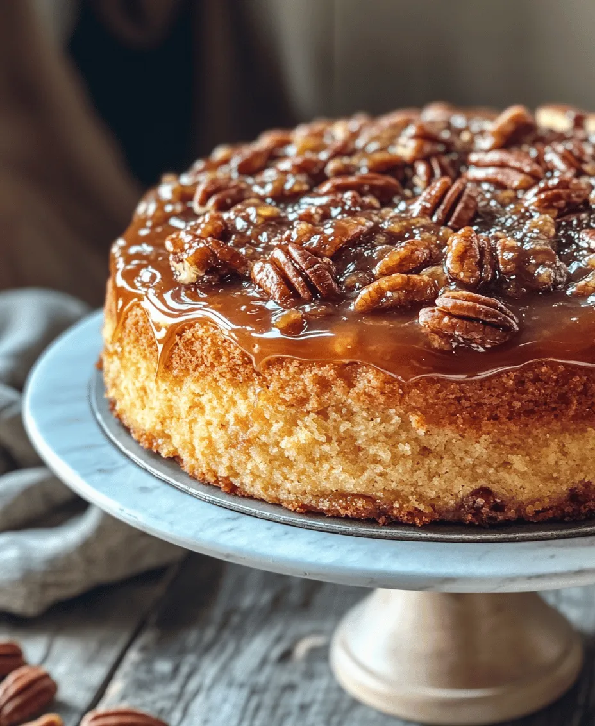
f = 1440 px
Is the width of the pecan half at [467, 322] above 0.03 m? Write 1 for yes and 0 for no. 0
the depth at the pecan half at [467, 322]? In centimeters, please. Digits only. 46.2
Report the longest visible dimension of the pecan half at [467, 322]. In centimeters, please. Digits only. 3.2
